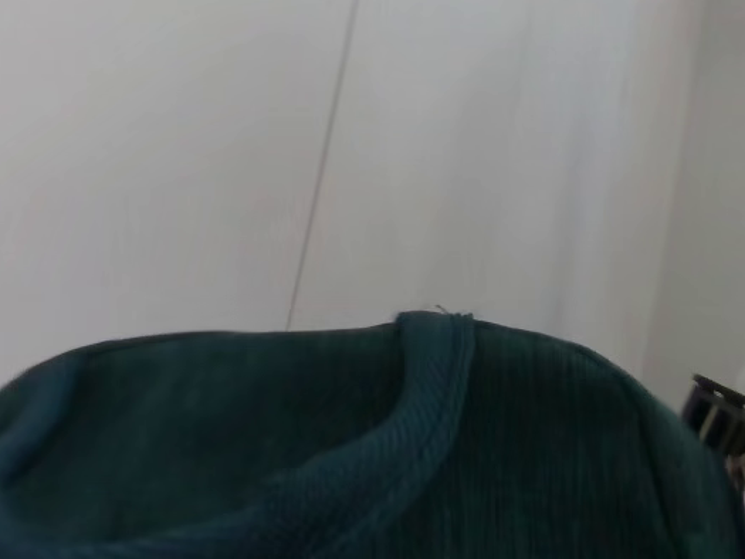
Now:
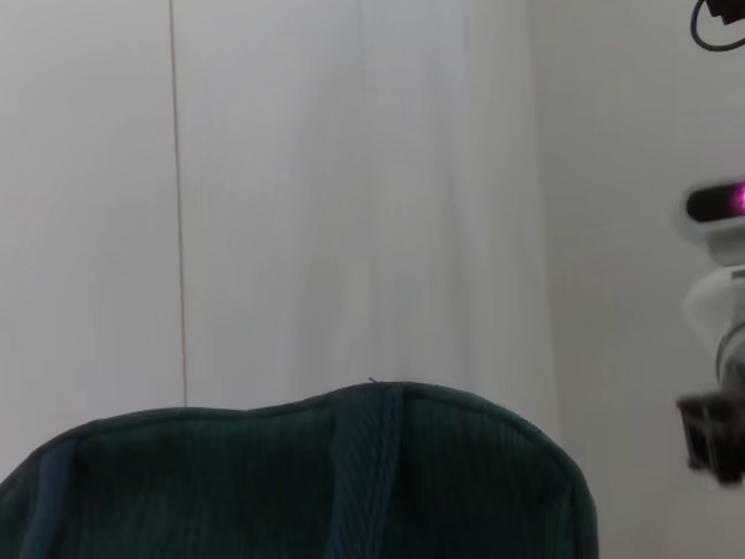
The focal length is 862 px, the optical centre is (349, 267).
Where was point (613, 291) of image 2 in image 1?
[713, 376]
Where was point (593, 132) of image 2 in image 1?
[732, 214]
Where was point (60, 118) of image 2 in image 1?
[243, 78]
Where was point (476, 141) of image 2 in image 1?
[611, 193]
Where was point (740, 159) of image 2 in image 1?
out of view
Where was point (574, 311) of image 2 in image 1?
[667, 386]
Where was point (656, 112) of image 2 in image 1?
out of view
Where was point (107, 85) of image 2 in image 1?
[289, 59]
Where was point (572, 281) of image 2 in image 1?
[673, 356]
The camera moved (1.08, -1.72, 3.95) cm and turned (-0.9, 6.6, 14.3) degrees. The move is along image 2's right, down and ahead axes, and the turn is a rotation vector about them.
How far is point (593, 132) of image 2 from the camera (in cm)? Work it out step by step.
Match in image 1: (732, 214)
Lens distortion: small
With the camera's turn undone = (732, 214) rotated by (0.9, -6.6, -14.3) degrees = (595, 126)
Parallax in y = 126 - 132 = -6 px, too small to triangulate
Estimated depth ≈ 162.8 cm
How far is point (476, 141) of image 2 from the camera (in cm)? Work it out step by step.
Match in image 1: (611, 193)
Lens distortion: small
With the camera's turn undone = (611, 193) rotated by (0.9, -6.6, -14.3) degrees = (480, 133)
Parallax in y = 133 - 141 = -8 px, too small to triangulate
Estimated depth ≈ 135.0 cm
